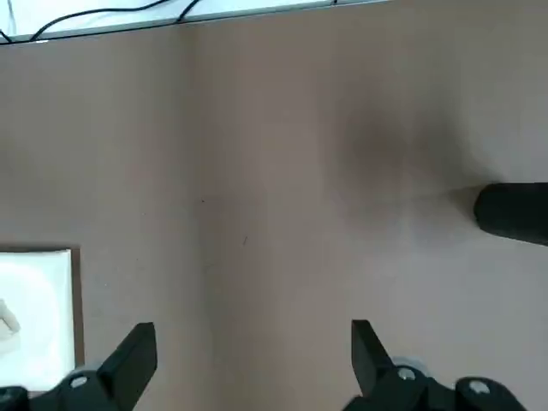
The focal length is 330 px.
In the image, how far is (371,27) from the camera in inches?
22.37

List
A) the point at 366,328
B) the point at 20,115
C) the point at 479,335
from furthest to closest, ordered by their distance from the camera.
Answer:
1. the point at 479,335
2. the point at 20,115
3. the point at 366,328

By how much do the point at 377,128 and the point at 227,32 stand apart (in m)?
0.306

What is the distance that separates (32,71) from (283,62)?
0.425 meters

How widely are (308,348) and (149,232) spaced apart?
35.2 cm

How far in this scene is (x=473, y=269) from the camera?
0.599m

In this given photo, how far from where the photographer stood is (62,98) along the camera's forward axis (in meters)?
0.560

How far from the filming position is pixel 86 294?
0.580 m

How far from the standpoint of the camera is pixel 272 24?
563 mm

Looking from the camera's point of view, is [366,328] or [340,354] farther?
[340,354]

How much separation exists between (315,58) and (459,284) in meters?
0.479

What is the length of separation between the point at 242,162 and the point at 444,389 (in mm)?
507

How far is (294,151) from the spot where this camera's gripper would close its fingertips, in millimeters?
449

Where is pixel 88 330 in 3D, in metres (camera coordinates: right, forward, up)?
(-0.331, 0.584, -0.219)

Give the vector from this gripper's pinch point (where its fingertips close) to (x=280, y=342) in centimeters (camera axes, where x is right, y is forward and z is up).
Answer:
(1.8, 44.0, -19.0)

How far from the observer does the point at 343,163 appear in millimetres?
580

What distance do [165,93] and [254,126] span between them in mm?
161

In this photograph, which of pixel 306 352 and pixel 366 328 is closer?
pixel 366 328

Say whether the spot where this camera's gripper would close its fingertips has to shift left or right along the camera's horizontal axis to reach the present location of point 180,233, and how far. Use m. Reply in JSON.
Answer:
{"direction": "left", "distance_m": 0.157}

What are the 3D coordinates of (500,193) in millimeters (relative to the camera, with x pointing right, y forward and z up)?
(366, 534, 21)

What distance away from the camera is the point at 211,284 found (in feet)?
1.918

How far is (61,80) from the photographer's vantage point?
558 mm

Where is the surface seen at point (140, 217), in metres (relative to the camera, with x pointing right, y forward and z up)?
(-0.233, 0.574, -0.017)

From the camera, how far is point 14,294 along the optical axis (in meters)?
0.567

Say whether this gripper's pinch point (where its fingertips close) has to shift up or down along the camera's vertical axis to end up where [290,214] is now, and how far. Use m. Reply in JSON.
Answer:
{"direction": "up", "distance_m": 0.041}

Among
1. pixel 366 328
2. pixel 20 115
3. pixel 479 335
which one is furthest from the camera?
pixel 479 335
